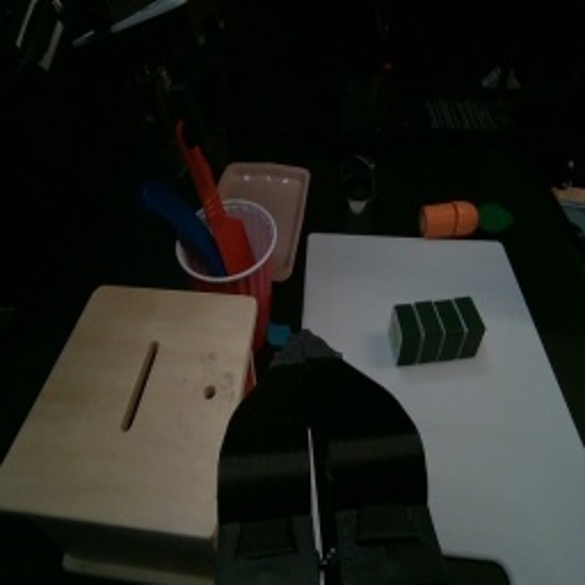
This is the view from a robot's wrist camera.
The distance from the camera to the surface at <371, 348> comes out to 401 mm.
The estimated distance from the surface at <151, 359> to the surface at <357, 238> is 324 mm.
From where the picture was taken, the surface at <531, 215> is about 526 mm away.
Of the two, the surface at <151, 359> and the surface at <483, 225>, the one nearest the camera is the surface at <151, 359>.
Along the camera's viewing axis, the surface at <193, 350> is 266 mm out.
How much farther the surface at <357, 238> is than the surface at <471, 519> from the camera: 203 mm.
